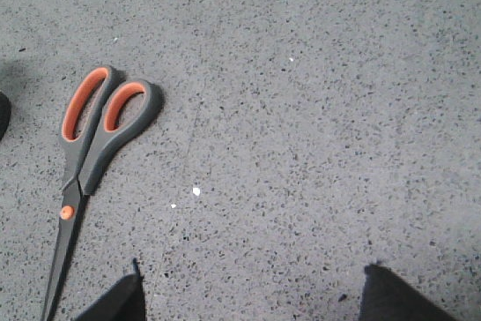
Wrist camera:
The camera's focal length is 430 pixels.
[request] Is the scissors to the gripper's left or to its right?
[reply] Should be left.
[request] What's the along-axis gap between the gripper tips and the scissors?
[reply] Around 0.202 m to go.
